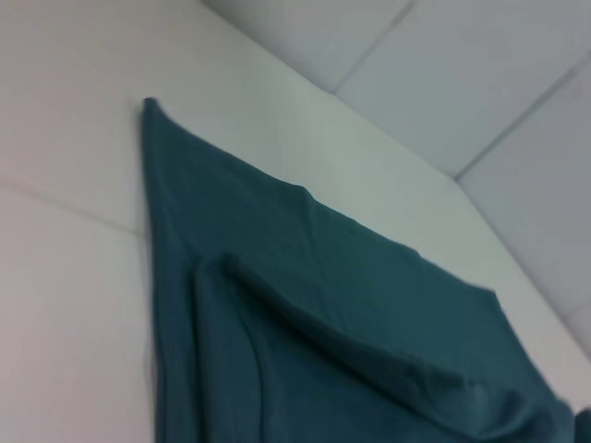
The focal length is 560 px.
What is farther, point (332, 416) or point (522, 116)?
point (522, 116)

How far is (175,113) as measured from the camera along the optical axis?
0.517m

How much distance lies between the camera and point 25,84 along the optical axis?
38.7 centimetres

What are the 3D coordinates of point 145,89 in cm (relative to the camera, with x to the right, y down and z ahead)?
(-13.0, -12.3, 50.9)

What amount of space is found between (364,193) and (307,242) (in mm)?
240

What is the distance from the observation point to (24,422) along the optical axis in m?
0.226

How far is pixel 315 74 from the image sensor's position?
0.957 m

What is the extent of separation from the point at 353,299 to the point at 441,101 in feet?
2.269

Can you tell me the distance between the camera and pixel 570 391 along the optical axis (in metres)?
0.710

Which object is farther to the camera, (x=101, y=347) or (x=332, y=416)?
(x=332, y=416)

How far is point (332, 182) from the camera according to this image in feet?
2.216

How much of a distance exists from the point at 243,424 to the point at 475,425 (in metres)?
0.251

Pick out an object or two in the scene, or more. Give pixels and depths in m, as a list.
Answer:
- shirt (352,322): 0.460 m

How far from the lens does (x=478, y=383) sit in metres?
0.529

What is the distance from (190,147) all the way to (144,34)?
0.622 ft

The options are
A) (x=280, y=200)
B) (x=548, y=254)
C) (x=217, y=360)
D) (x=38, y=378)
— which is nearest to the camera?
(x=38, y=378)

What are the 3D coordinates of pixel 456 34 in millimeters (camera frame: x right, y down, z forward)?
(287, -329, 977)

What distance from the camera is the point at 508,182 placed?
113.0cm
